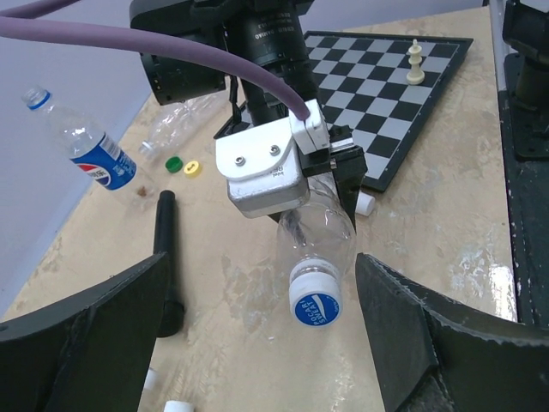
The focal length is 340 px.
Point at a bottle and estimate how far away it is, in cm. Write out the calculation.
Location: (315, 235)
Opposite edges: (277, 251), (355, 251)
Span in pixels = 355 − 277 = 78 px
Actual span ≈ 5.4 cm
Depth = focal length × actual span ÷ span in pixels = 340 × 5.4 ÷ 78 = 23.5 cm
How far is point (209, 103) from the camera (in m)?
0.65
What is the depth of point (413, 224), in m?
0.40
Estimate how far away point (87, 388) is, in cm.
8.4
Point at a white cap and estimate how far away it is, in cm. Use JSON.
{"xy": [366, 202], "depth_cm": 40.8}
